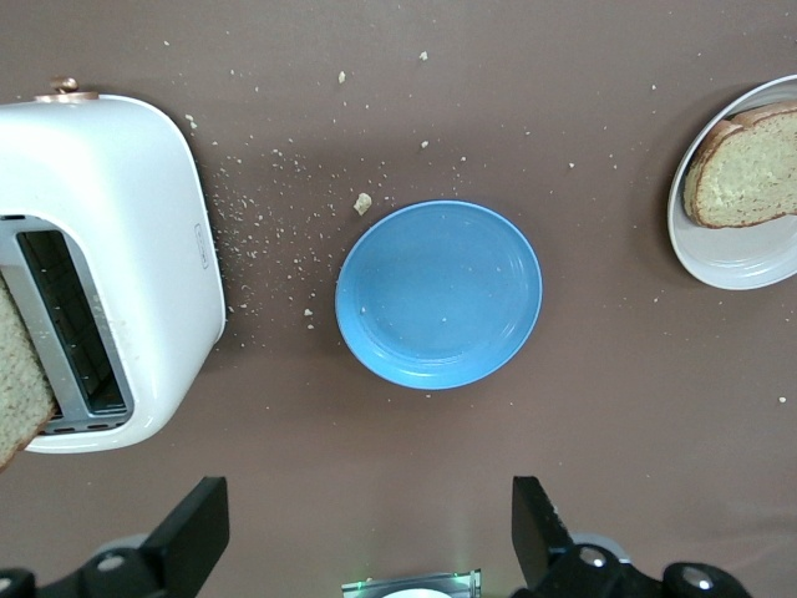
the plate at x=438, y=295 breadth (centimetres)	19.5
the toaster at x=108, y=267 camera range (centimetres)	27.8
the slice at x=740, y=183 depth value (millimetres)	431
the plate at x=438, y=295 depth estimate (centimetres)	47.8
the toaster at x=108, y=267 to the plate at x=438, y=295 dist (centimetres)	28.7
